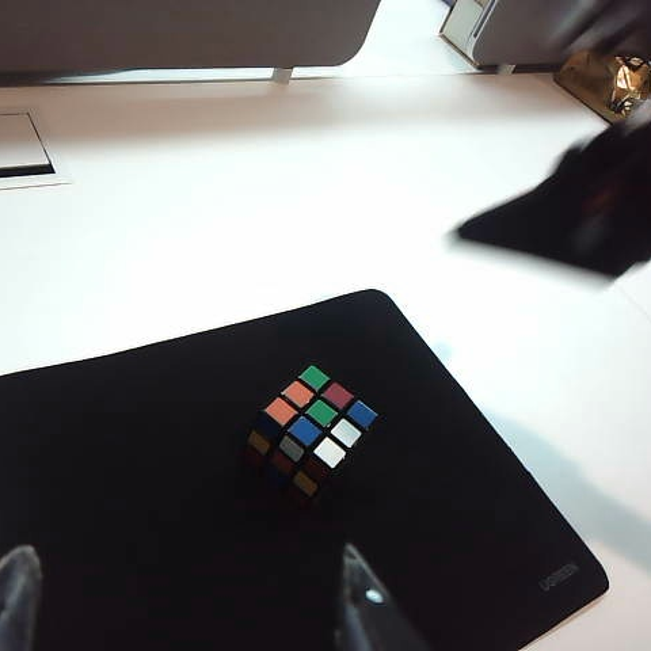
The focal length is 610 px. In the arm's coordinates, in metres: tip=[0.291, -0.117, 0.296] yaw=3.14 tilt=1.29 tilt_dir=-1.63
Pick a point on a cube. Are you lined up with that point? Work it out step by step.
Cube: pixel (305, 431)
Going straight down, the gripper lands: below the picture
Gap right in the picture ≈ 0.086 m
Gap up in the picture ≈ 0.177 m
Picture right, in the arm's axes = (cos(yaw), sin(yaw)) = (cos(3.14), sin(3.14)) = (-1.000, 0.002)
Picture up, in the arm's axes = (-sin(yaw), cos(yaw)) = (-0.002, -1.000)
Move = gap right × picture right + gap up × picture up = 0.086 × (-1.000, 0.002) + 0.177 × (-0.002, -1.000) = (-0.086, -0.177) m
Goal = tip + move = (0.291, -0.117) + (-0.086, -0.177) = (0.205, -0.294) m
Distance to move = √((-0.086)² + (-0.177)²) = 0.197 m
Lined up (within 0.02 m)? 0.197 ≥ 0.02, so no
